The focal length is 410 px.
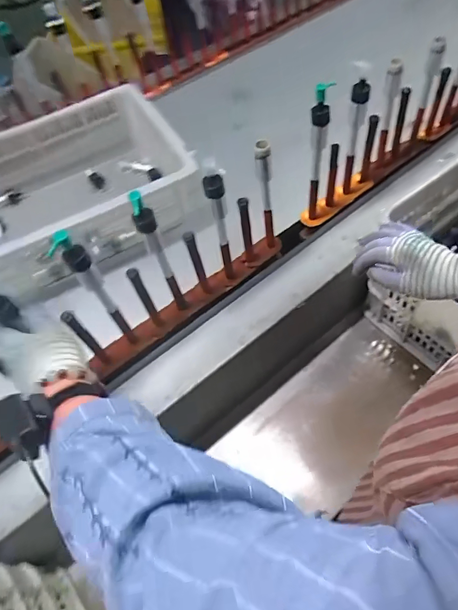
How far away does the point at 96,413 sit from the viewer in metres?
0.363

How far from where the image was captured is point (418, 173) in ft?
2.792

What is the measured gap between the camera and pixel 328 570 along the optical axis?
16.4cm

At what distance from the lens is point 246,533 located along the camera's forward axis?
21.1 centimetres

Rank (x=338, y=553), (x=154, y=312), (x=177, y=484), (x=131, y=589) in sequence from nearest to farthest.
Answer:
1. (x=338, y=553)
2. (x=131, y=589)
3. (x=177, y=484)
4. (x=154, y=312)

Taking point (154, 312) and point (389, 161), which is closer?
point (154, 312)

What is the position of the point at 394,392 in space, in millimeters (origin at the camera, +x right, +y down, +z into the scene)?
(326, 172, 779)

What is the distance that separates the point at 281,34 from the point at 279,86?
137 millimetres

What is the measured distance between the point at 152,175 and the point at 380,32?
0.938 m

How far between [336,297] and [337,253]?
8.8 centimetres

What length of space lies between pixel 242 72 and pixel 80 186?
1.856ft

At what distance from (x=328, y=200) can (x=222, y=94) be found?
1.712 ft

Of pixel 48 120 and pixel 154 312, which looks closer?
pixel 154 312

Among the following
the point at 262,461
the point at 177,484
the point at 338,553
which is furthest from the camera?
the point at 262,461

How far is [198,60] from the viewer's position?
1.150 meters

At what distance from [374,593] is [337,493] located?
2.059ft

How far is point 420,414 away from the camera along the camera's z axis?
10.13 inches

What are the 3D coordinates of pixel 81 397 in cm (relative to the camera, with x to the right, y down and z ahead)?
(-13.9, 8.8, 39.4)

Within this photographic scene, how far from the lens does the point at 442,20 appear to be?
1301mm

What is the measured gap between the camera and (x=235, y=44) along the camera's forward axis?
118.6cm

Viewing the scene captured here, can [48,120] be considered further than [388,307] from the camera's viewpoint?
Yes

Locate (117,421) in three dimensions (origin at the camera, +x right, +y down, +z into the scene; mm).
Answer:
(-95, 100, 351)

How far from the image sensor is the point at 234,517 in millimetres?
233
